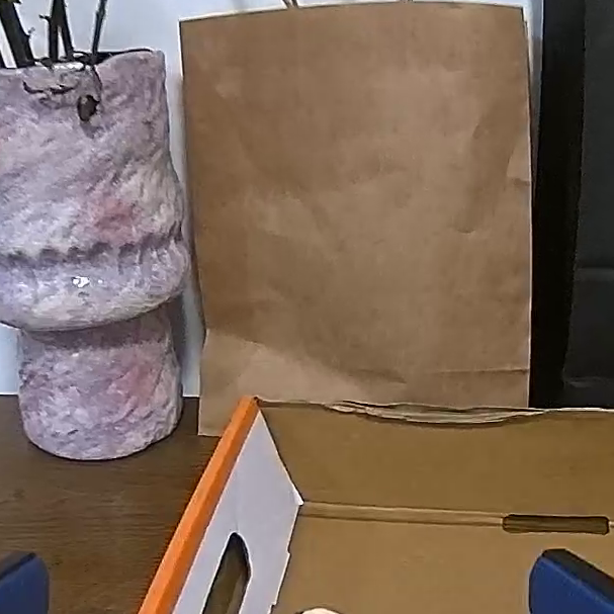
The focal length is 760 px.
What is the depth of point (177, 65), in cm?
45.6
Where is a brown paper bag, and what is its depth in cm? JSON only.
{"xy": [358, 145], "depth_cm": 41.1}
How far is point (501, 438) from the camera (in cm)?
36.6
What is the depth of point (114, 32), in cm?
45.3
